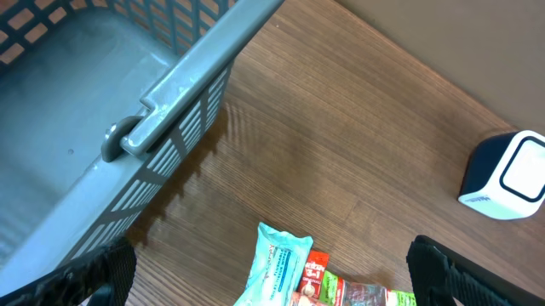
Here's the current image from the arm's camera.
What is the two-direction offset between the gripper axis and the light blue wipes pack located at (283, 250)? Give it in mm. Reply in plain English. Aligning the claw with the light blue wipes pack located at (283, 250) in the gripper's frame takes 14 millimetres to the right and 207 millimetres down.
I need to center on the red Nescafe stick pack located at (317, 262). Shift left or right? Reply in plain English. Horizontally, the red Nescafe stick pack located at (317, 262) is offset from the gripper to the right.
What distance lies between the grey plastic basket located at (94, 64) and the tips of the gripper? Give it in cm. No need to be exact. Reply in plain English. From the fingertips, the distance to the grey plastic basket located at (94, 64) comes to 39 centimetres.
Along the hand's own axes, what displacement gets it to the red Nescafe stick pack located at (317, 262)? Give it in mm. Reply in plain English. The hand-frame displacement from the fingertips to the red Nescafe stick pack located at (317, 262) is 61 millimetres to the right, 231 millimetres down and 206 millimetres forward.
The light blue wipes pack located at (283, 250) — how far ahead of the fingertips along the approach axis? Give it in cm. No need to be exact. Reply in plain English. Projected onto the approach axis, the distance from the fingertips to the light blue wipes pack located at (283, 250) comes to 20 centimetres.
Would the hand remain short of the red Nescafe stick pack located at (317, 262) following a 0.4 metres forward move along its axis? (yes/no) No
